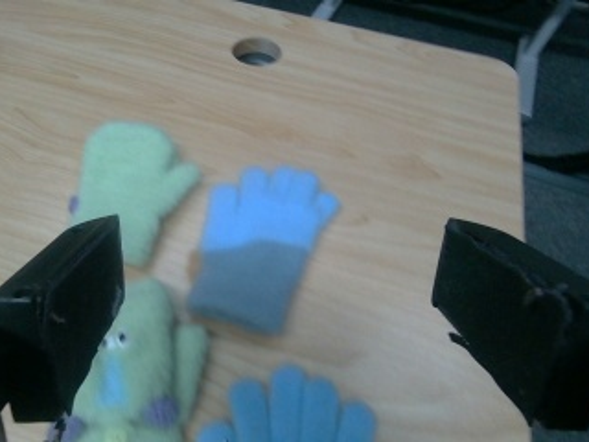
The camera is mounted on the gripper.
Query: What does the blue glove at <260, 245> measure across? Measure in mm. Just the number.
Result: 70
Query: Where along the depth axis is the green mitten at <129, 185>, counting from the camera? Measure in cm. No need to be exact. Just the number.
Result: 27
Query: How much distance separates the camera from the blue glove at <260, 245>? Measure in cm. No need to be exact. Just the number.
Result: 25
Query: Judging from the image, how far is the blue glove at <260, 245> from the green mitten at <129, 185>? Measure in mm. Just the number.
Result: 97
